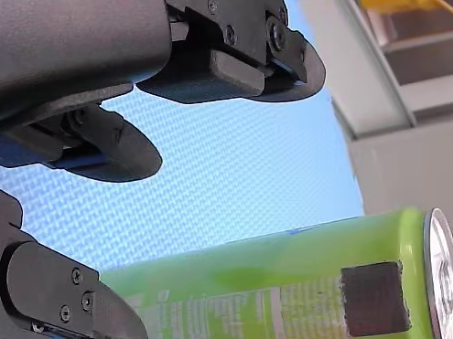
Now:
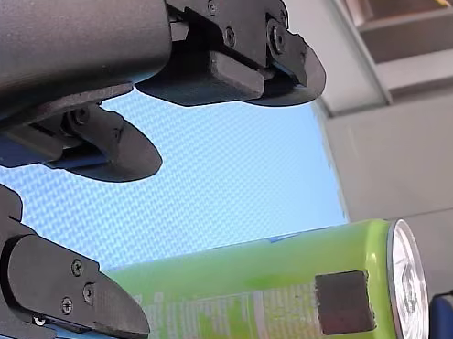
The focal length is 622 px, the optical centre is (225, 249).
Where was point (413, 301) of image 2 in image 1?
[450, 302]
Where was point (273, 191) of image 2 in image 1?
[295, 200]
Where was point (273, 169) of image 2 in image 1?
[295, 177]
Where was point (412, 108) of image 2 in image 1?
[435, 130]
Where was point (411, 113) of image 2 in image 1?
[434, 135]
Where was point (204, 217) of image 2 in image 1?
[221, 222]
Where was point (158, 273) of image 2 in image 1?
[164, 270]
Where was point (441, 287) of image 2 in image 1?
out of view
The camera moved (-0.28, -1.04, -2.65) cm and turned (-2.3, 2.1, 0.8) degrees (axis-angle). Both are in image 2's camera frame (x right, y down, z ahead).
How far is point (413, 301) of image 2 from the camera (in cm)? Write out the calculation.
Match in image 1: (450, 302)
Lens distortion: too large to triangulate
Depth ≈ 21.1 cm
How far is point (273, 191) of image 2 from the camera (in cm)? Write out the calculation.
Match in image 1: (295, 200)
Lens distortion: small
Corrected for the turn = (295, 200) rotated by (2.3, -2.1, -0.8) degrees = (271, 174)
Disparity in y = 174 - 191 = -17 px
Pixels from centre = 174 - 249 = -75 px
Depth = (focal length × move down - pixels from centre × move ahead) / disparity = (622 × (-1.04) - (-75) × (-2.65)) / (-17) = (-646.88 - 198.75) / (-17) = -845.63 / (-17) = 49.7 cm
